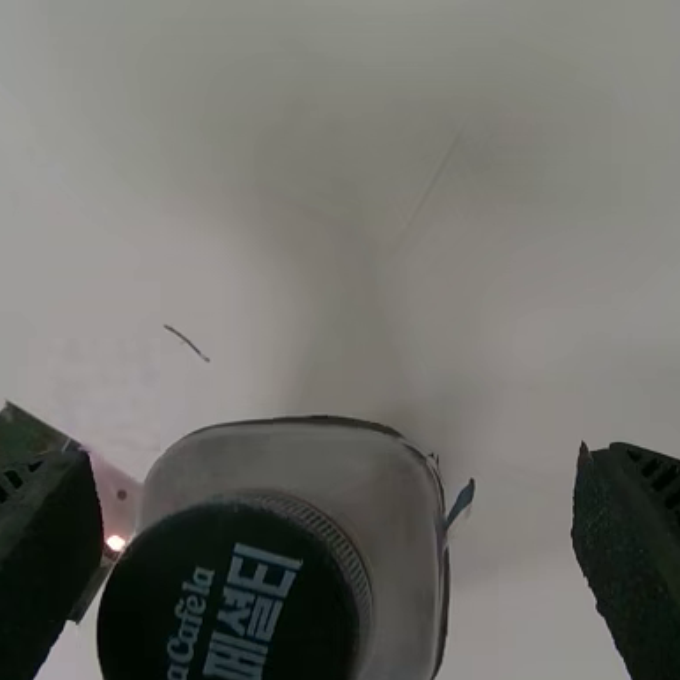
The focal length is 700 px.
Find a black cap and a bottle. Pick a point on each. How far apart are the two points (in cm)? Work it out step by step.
Black cap: pixel (235, 606), depth ≈ 9.5 cm
Bottle: pixel (273, 606), depth ≈ 9.5 cm
Offset in the image plane ≈ 0.5 cm
Depth offset = 9.5 - 9.5 = 0.0 cm
Distance = sqrt(offset in the image plane^2 + depth offset^2) = sqrt(0.5^2 + 0.0^2) = 0.5 cm
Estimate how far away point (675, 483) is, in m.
0.099
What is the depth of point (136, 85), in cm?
27.4
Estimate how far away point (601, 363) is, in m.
0.260
